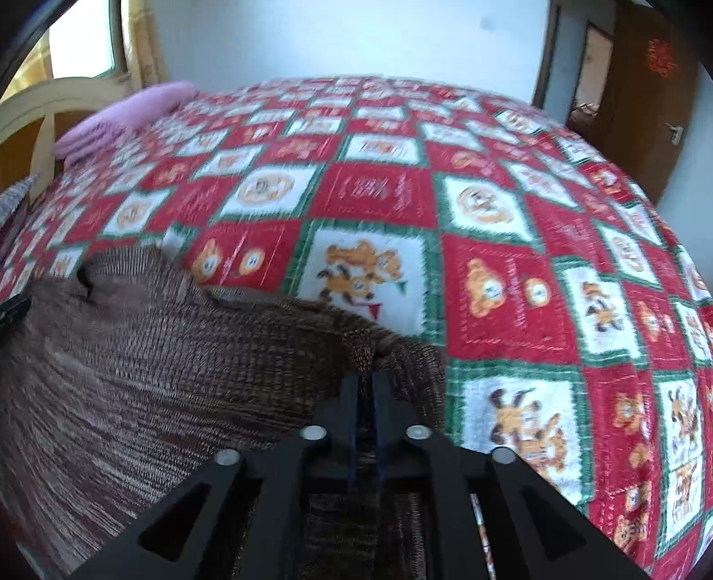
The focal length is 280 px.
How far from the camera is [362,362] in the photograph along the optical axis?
0.116 m

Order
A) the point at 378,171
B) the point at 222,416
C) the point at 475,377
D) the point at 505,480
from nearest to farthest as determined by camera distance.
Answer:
the point at 505,480, the point at 222,416, the point at 475,377, the point at 378,171

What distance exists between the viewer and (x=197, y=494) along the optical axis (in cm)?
4.7

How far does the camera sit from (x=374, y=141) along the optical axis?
29.0 centimetres

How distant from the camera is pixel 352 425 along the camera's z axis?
79 millimetres

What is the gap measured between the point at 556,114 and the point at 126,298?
13.633 ft

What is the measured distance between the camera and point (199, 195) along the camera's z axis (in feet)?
0.805

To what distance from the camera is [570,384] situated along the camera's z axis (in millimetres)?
117

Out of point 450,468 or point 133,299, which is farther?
point 133,299

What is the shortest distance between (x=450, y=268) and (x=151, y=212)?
301mm

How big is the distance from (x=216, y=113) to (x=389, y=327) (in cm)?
66.8

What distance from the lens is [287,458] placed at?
62 mm

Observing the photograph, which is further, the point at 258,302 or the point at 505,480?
the point at 258,302

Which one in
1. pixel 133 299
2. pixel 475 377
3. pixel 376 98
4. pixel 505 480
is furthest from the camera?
pixel 376 98

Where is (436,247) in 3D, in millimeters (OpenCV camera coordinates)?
(52, -28, 176)

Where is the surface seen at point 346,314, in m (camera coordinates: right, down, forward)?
(-0.005, 0.011, 0.132)

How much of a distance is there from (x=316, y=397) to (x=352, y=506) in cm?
4.7

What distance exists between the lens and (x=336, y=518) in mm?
77

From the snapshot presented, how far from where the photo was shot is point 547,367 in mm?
125

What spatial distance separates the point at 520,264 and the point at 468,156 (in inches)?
6.79

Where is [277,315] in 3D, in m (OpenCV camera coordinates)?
(-0.038, 0.012, 0.130)

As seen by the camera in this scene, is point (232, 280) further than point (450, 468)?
Yes

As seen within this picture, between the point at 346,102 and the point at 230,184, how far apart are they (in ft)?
1.147
